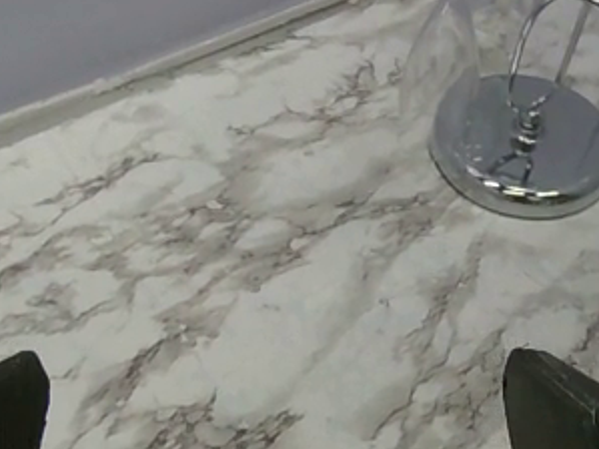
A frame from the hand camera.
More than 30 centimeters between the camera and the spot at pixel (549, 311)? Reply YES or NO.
YES

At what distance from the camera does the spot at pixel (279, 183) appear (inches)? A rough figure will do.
roughly 24 inches

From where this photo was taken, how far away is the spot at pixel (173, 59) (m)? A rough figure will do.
roughly 0.71 meters

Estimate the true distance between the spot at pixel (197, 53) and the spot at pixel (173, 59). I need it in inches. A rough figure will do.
roughly 1 inch

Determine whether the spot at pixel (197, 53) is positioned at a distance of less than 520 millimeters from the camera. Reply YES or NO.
NO

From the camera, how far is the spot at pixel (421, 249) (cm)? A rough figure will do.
roughly 57 centimeters

